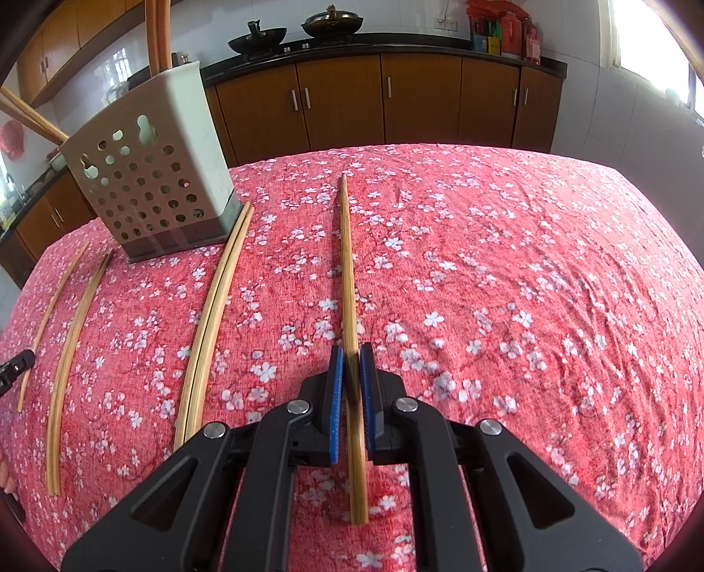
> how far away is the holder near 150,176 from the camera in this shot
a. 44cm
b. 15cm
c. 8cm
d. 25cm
b
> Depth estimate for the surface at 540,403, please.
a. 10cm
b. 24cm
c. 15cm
a
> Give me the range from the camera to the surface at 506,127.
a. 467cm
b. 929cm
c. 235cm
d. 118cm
d
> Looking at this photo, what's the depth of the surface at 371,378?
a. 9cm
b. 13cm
a
